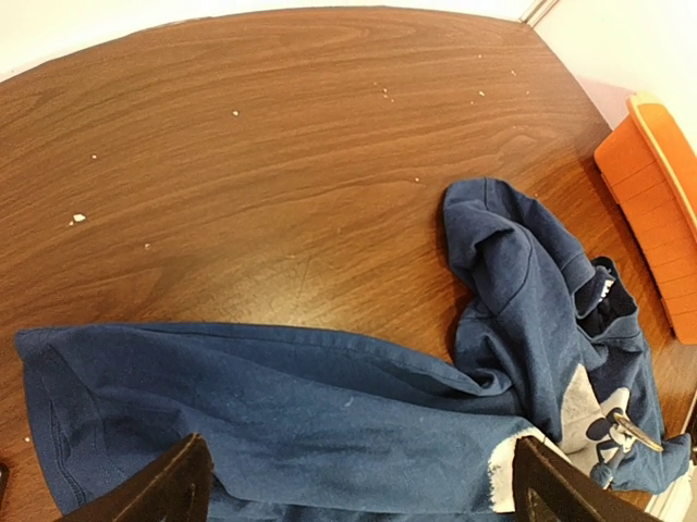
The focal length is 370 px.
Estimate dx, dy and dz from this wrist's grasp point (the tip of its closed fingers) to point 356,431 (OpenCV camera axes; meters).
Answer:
(-0.002, 0.036, 0.098)

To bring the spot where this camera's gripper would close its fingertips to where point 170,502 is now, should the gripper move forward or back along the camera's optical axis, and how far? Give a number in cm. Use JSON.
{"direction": "back", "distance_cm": 2.4}

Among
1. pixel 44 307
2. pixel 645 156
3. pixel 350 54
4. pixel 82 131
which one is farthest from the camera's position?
pixel 645 156

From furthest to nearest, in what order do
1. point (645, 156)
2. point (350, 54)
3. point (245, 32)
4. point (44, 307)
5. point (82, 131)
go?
1. point (645, 156)
2. point (350, 54)
3. point (245, 32)
4. point (82, 131)
5. point (44, 307)

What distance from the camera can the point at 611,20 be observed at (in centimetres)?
45.2

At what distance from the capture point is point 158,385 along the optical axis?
163mm

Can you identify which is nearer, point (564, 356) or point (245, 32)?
point (564, 356)

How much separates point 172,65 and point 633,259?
56.7cm

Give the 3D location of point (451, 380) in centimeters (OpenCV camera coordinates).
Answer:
(5.7, 6.6, 21.2)

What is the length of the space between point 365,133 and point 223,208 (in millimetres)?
135

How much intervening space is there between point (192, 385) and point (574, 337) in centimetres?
26.0

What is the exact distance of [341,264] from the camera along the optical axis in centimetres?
24.4

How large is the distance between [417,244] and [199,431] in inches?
7.67

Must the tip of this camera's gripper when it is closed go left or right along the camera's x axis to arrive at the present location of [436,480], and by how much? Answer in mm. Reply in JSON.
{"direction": "right", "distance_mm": 46}

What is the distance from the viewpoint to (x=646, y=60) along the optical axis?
0.441 meters

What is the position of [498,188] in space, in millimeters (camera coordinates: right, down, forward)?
(125, -74, 304)

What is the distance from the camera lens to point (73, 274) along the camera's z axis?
0.178 m

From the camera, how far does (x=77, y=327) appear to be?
15.6 centimetres

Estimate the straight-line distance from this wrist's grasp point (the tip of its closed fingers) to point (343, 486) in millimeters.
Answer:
97

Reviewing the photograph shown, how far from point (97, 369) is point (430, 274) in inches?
8.91

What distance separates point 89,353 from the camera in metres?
0.154

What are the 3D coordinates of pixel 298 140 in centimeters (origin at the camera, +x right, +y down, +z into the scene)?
(-4.5, -10.0, 26.4)

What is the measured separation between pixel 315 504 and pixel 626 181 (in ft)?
1.630

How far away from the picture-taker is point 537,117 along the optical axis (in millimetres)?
406

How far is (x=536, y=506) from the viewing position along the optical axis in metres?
0.076

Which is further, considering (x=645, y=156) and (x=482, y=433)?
(x=645, y=156)

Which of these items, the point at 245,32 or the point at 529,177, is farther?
the point at 529,177
